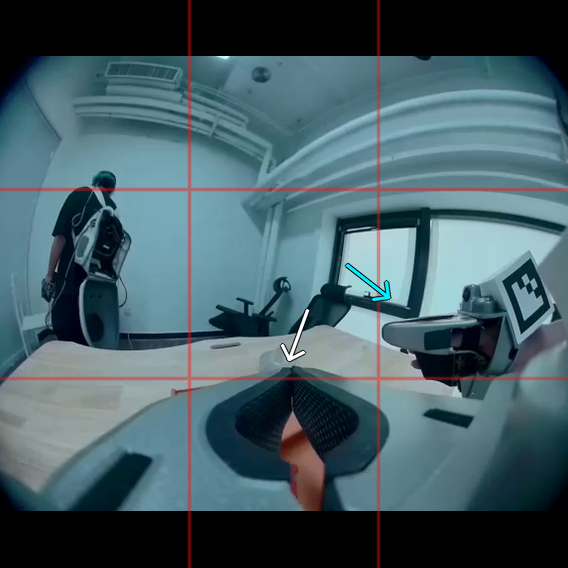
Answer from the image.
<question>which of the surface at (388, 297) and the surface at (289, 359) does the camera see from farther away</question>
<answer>It's the surface at (388, 297).</answer>
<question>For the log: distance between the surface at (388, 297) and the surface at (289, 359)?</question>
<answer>Around 134.3 cm.</answer>
